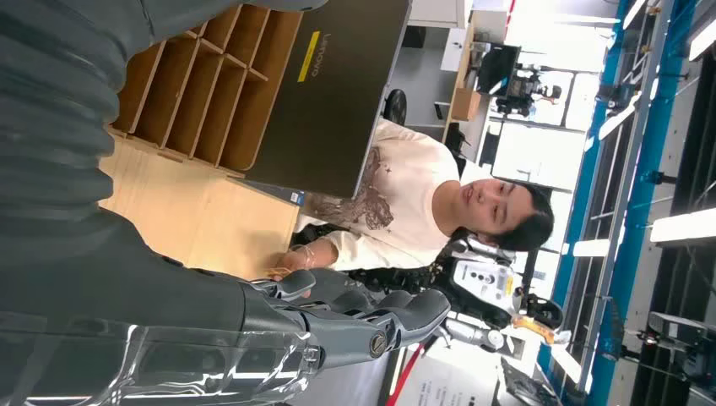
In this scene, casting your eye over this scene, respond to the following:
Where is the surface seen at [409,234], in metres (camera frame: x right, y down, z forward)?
(0.145, 0.076, 1.018)

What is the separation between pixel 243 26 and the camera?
1.176 feet

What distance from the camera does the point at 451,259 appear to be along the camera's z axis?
89.76 inches

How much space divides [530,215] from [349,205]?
472 millimetres

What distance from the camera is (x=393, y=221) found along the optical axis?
1.019m

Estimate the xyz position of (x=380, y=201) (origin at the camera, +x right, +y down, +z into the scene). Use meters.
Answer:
(0.065, -0.016, 1.021)

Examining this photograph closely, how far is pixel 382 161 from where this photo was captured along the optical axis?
1024 millimetres

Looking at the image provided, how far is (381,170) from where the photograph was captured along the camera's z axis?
1.021 m

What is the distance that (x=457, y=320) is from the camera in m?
2.041

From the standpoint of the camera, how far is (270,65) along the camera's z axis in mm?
374

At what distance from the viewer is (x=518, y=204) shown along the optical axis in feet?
2.872

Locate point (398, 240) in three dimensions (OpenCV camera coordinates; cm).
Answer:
(11.6, 9.3, 103.0)

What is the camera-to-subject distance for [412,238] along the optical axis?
1.021 m
